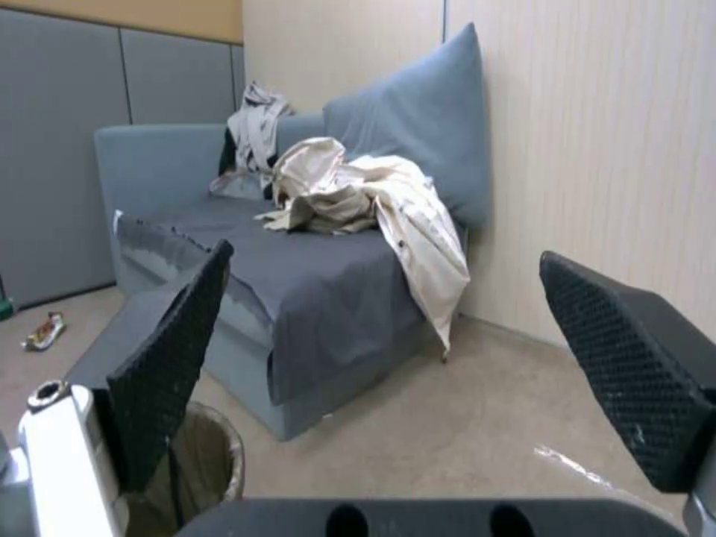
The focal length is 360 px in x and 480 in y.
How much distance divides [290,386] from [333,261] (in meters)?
0.218

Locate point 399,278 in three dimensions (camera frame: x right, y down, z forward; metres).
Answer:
(0.096, 0.014, 0.880)

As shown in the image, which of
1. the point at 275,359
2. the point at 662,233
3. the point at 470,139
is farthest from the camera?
the point at 470,139

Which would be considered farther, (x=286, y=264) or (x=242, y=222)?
(x=242, y=222)

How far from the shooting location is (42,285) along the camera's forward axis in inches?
60.20

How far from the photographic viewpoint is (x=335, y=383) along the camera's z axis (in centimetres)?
83.7

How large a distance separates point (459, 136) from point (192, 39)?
142.6cm

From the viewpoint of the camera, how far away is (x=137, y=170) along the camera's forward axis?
1.544 meters

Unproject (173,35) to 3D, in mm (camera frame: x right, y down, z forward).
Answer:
(-878, -836, 1709)

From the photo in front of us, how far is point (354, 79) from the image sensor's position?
144.9 cm

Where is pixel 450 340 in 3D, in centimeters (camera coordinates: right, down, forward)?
(28.1, 16.0, 112.3)

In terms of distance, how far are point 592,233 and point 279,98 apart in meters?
1.273

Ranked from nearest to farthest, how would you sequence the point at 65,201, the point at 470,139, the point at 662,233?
the point at 662,233 → the point at 470,139 → the point at 65,201

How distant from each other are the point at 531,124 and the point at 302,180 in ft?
2.343

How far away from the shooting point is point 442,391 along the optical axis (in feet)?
2.958

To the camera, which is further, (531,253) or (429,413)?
(531,253)

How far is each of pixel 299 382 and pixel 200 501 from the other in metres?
0.297

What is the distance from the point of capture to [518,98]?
103.4 centimetres

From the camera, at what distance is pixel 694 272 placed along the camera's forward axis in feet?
2.724

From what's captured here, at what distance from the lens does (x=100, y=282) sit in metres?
1.665

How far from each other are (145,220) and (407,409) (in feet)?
3.194

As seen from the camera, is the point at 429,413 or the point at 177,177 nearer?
the point at 429,413

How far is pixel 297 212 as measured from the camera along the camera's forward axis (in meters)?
0.993
